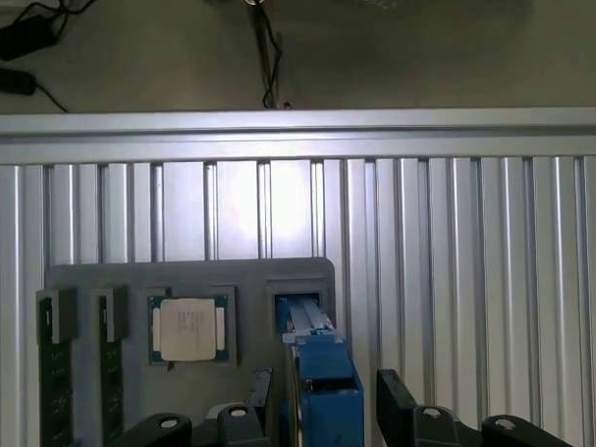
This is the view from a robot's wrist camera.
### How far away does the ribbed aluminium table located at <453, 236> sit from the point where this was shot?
28.8 cm, roughly.

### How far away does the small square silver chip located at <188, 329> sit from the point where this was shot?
25.5 cm, roughly.

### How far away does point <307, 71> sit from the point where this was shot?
113.0 cm, roughly.

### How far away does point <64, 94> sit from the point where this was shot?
109.4 cm, roughly.

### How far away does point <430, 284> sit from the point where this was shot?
28.6 cm, roughly.

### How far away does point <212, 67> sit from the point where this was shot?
111.8 cm, roughly.

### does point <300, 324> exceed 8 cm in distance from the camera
yes

